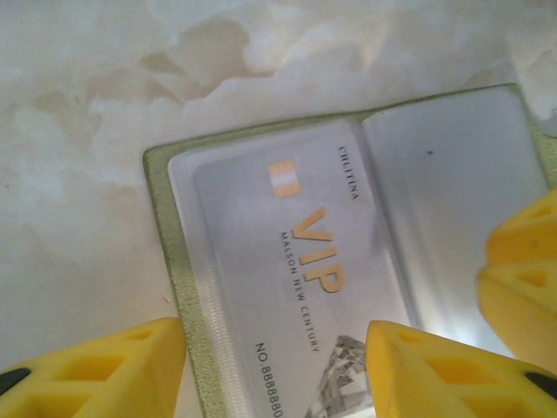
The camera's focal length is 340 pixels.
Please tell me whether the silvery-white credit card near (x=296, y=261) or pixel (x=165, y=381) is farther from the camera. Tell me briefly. The silvery-white credit card near (x=296, y=261) is farther.
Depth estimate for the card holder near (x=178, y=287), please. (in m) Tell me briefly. Roughly 0.110m from the viewpoint.
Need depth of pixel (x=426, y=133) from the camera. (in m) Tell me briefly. About 0.125m.
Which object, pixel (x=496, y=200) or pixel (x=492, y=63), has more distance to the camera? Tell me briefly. Pixel (x=492, y=63) is further away.
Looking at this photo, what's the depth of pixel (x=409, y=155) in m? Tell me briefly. 0.123m.
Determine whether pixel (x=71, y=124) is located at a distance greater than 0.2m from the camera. Nope.
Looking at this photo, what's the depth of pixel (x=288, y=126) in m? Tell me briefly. Around 0.124m.
